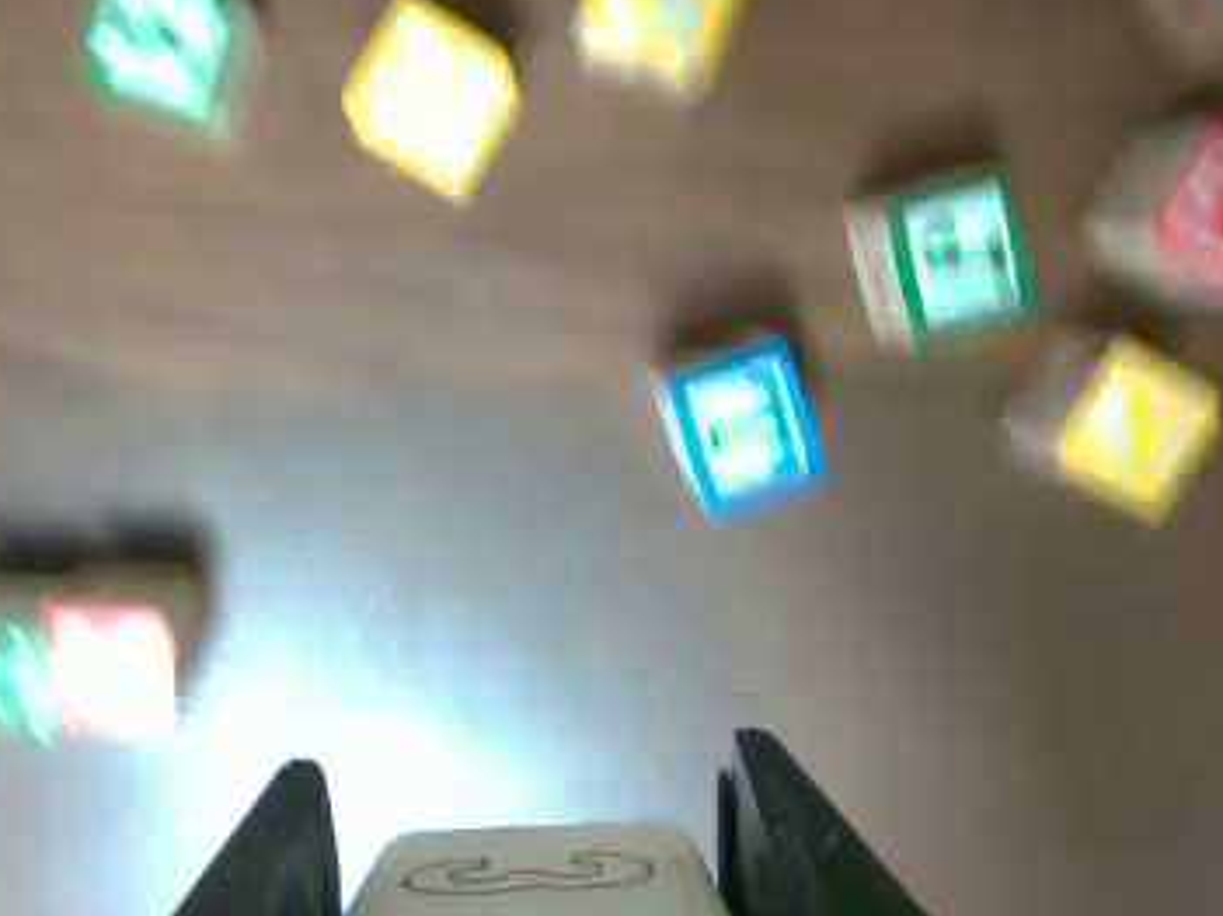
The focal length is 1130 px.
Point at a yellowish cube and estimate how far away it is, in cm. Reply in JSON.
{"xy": [433, 102], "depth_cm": 25.5}
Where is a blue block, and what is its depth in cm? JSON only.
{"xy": [736, 409], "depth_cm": 26.7}
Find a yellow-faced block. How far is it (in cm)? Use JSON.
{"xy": [1141, 430], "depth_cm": 26.8}
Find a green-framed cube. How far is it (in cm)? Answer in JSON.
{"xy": [172, 36], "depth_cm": 25.1}
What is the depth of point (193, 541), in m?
0.30
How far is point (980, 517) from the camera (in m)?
0.30
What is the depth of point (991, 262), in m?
0.26
